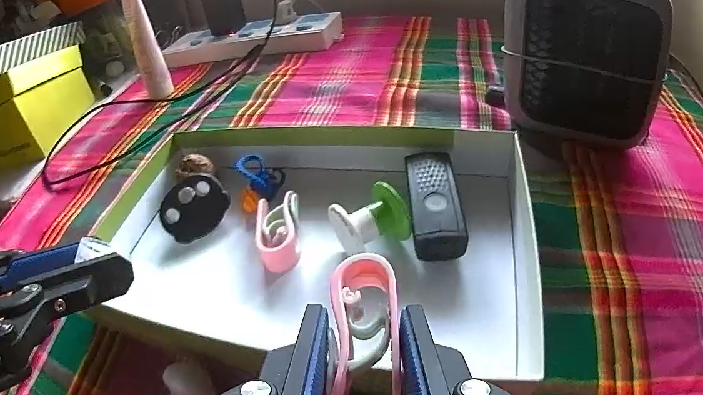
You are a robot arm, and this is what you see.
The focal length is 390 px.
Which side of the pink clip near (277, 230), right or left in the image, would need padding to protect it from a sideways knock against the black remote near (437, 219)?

Right.

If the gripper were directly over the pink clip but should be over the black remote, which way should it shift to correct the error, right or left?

Right.

